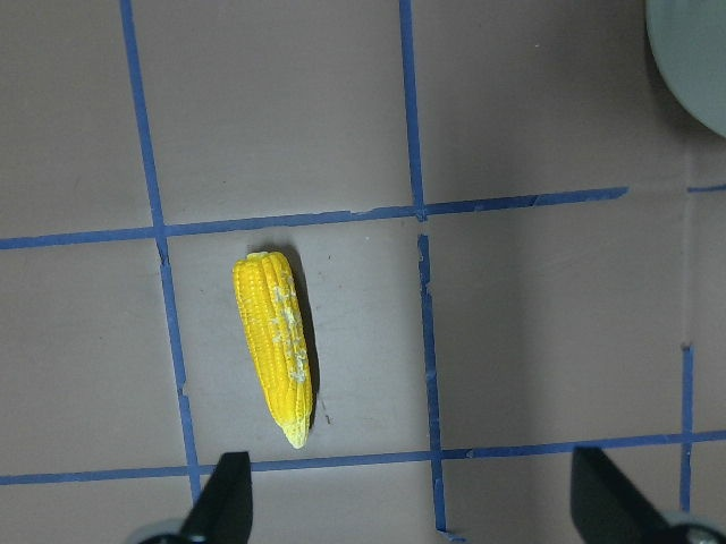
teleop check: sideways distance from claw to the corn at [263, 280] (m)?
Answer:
left 0.098 m
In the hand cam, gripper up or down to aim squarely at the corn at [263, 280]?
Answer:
up
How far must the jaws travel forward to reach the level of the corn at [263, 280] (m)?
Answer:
roughly 0.284 m
